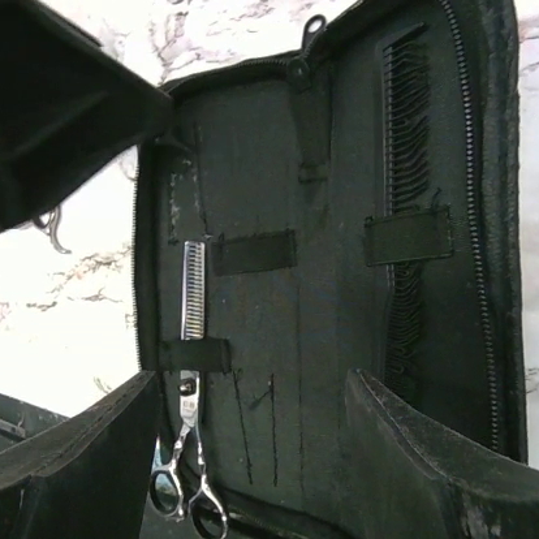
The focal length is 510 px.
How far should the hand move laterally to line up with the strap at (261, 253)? right 0.002 m
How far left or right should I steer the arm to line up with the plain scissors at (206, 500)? left 0.027 m
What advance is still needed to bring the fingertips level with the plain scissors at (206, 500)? 0.013 m
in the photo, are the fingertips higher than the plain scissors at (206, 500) yes
